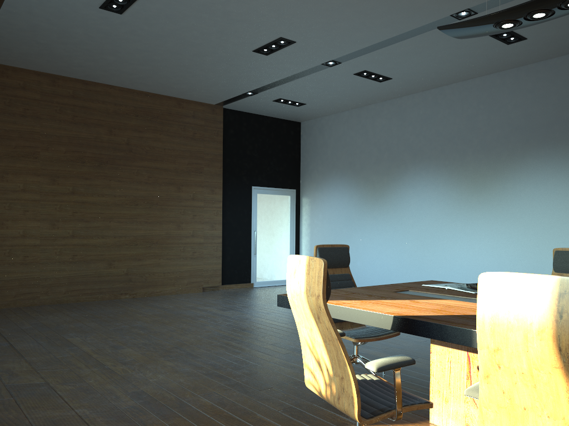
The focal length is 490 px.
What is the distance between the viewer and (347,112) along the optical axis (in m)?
10.1

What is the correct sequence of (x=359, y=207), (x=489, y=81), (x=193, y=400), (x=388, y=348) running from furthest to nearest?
(x=359, y=207)
(x=489, y=81)
(x=388, y=348)
(x=193, y=400)

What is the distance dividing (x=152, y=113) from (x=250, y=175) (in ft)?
7.94

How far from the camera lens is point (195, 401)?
11.6 ft

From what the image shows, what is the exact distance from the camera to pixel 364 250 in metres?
9.75

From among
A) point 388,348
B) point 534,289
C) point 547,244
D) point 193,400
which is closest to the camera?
point 534,289

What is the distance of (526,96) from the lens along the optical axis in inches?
286

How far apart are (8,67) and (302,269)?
7.24 m

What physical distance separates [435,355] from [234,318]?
411 cm

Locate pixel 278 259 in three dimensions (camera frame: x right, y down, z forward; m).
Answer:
(-0.14, 0.53, 10.96)

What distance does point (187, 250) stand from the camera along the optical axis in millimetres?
9439

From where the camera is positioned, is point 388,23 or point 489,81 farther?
point 489,81

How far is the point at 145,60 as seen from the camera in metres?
7.24

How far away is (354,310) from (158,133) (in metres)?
7.16

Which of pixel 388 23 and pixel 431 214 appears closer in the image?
pixel 388 23

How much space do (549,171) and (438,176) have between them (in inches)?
72.3

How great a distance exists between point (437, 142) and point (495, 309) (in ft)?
24.3

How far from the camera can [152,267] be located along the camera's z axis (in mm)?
9000

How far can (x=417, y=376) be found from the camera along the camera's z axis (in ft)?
13.8

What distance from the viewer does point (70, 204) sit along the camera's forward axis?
319 inches

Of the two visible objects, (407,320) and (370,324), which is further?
(370,324)

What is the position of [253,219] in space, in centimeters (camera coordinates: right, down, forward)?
(-66, -34, 1050)

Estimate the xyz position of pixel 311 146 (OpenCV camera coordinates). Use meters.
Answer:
(0.60, -1.99, 10.99)
